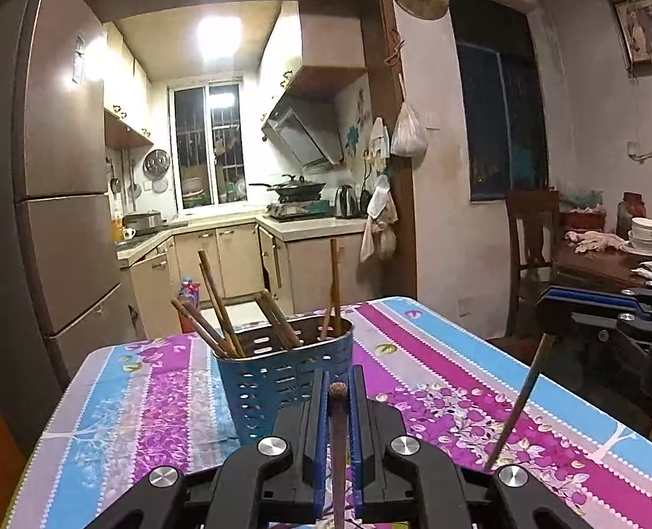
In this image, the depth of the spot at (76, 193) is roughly 88 centimeters.
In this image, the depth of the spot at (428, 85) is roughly 153 centimeters.
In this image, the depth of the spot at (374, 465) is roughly 7 centimeters.
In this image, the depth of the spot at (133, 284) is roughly 160 centimeters.
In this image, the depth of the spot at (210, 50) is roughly 256 centimeters.
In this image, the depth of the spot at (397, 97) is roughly 150 centimeters.
